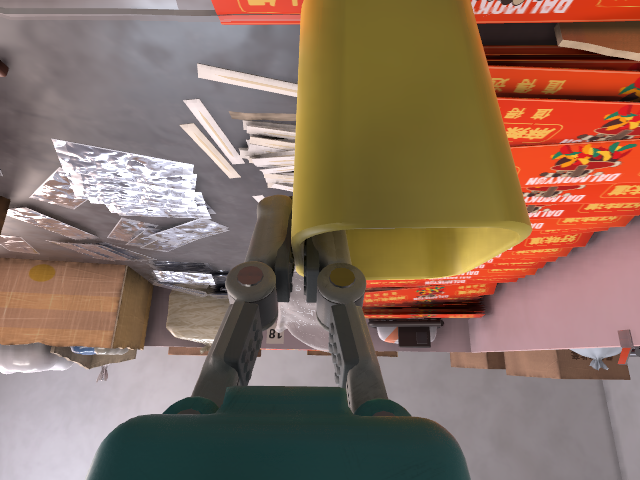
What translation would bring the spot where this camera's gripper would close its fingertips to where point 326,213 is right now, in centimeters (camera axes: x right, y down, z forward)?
(0.8, -0.4, -3.5)

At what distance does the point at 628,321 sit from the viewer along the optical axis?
0.374 meters

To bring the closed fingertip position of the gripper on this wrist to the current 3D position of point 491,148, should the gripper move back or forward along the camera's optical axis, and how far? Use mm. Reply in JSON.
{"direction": "back", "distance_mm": 29}

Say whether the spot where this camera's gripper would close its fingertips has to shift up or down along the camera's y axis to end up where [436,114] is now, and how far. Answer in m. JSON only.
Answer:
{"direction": "up", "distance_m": 0.030}

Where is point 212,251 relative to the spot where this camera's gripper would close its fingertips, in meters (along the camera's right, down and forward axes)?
(-0.176, 0.022, 0.503)

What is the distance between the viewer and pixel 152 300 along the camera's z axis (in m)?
0.929

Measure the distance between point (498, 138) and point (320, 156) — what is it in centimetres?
4.6

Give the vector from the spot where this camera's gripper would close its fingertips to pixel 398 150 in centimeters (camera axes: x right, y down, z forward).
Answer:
(2.6, -2.0, -3.0)

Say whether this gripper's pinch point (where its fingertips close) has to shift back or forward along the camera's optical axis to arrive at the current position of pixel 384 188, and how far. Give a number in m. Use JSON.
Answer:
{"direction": "back", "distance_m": 0.034}

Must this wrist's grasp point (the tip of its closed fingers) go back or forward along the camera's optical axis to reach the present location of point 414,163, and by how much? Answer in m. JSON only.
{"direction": "back", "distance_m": 0.032}

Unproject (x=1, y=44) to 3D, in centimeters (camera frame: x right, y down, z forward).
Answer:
(-18.4, -11.3, 21.1)

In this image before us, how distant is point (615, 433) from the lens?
6.653ft

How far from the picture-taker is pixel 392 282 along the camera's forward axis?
614 mm

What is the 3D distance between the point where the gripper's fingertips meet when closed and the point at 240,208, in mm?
333

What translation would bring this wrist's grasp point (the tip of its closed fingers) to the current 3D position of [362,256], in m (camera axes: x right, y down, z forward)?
(0.023, 0.008, 0.021)

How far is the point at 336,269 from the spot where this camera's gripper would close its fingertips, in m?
0.028

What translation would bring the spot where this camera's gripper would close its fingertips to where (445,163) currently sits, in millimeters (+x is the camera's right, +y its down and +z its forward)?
(37, -17, -31)

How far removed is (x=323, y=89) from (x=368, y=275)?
0.231 ft

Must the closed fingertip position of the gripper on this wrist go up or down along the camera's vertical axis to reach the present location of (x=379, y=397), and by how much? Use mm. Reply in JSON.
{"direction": "down", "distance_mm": 35}

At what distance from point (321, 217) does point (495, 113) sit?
5.5cm
